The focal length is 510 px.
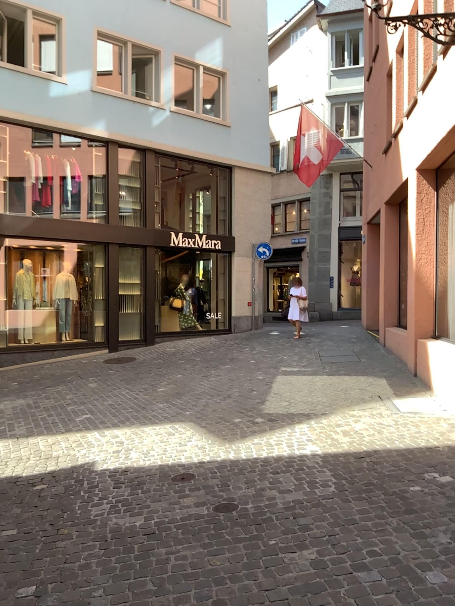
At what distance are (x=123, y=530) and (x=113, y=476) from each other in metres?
1.10

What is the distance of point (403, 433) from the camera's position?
4922 mm

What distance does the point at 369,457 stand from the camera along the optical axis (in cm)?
432

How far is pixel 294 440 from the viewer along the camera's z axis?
4945 millimetres

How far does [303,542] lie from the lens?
2943 mm

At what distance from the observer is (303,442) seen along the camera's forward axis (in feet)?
16.0

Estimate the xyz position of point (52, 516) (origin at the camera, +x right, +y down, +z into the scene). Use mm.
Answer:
(-1256, 1532, 3602)

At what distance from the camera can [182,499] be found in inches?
146

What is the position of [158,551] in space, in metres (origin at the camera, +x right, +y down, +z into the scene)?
(-0.41, 1.47, 2.96)

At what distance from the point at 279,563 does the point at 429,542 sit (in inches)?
34.2

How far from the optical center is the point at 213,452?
4828mm

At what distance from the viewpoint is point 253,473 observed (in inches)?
163

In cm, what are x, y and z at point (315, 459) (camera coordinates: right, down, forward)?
(75, 137, 438)

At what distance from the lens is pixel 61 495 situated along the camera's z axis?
400 centimetres
